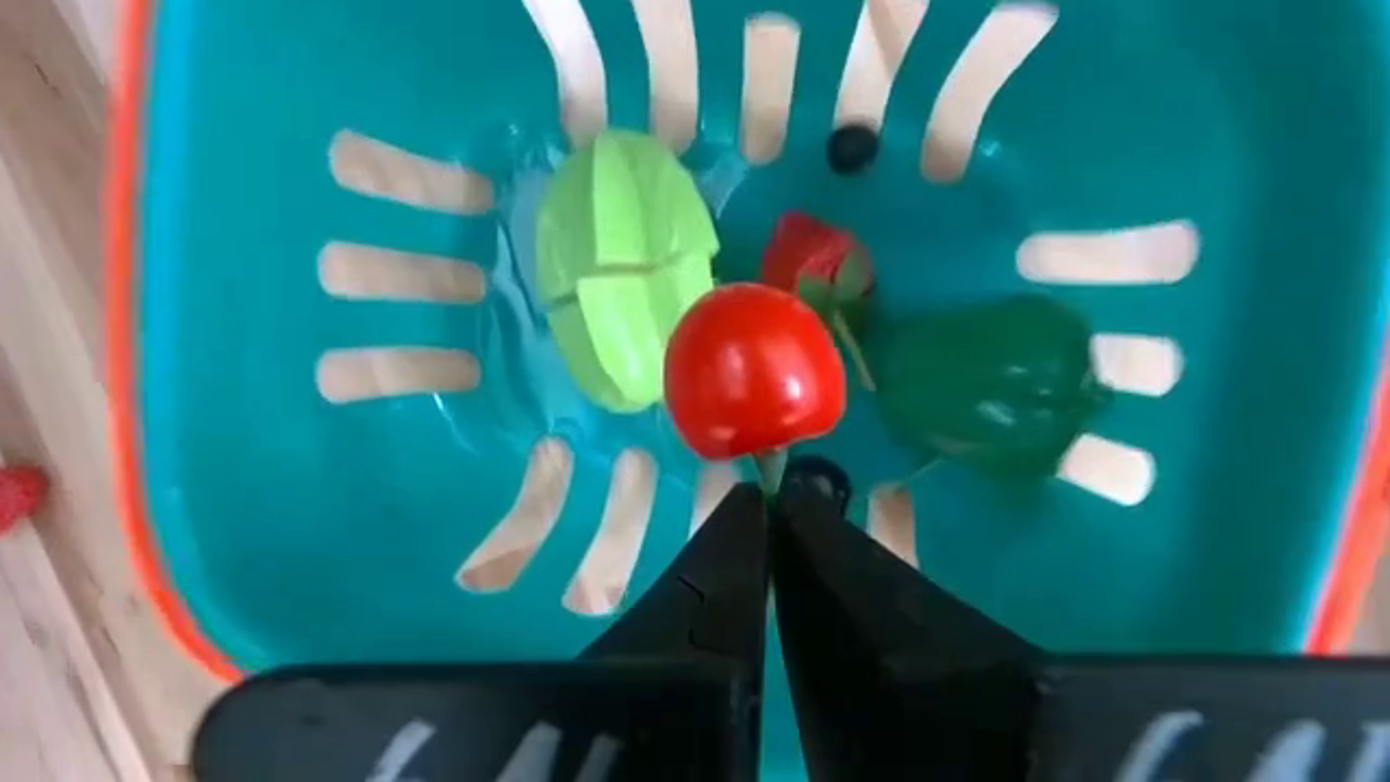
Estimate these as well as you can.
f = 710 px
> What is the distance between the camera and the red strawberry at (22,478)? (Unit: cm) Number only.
22.4
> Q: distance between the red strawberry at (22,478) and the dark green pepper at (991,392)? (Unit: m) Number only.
0.295
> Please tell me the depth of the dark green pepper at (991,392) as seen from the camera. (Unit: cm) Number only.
17.1
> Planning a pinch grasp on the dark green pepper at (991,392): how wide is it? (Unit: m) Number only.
0.051
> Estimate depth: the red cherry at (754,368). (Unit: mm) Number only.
98
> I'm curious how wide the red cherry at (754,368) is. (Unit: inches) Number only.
1.0
